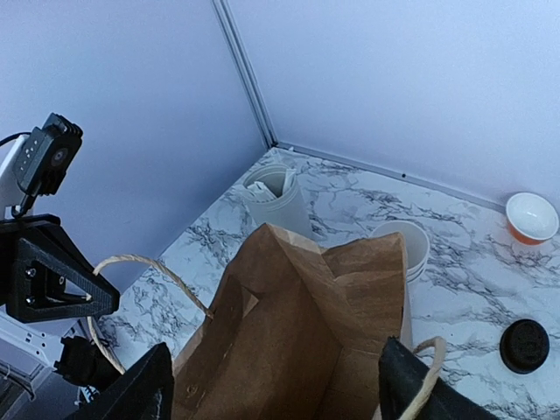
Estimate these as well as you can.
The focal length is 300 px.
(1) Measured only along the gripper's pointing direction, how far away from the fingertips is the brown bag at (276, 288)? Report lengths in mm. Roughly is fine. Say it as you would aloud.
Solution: One hundred forty-five millimetres
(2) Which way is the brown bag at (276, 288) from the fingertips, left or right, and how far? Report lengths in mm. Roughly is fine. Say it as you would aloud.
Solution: Right: four millimetres
